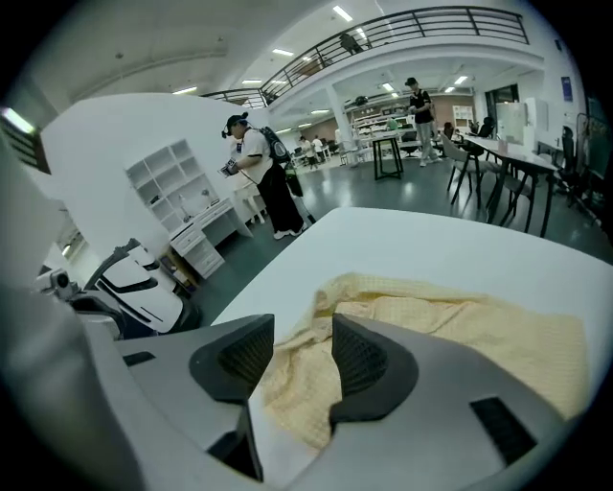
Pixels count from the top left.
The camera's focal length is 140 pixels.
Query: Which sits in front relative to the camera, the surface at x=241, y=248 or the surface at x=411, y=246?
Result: It looks like the surface at x=411, y=246 is nearer.
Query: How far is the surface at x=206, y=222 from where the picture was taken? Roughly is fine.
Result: It's 1759 mm away.
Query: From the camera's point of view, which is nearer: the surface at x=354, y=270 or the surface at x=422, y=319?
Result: It looks like the surface at x=422, y=319 is nearer.
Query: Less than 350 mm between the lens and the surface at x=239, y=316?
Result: yes
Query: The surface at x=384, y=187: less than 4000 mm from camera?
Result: yes
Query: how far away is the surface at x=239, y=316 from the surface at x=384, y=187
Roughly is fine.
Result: Estimated: 2601 mm.
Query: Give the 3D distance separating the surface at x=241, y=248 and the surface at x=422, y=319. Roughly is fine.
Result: The distance is about 2354 mm.
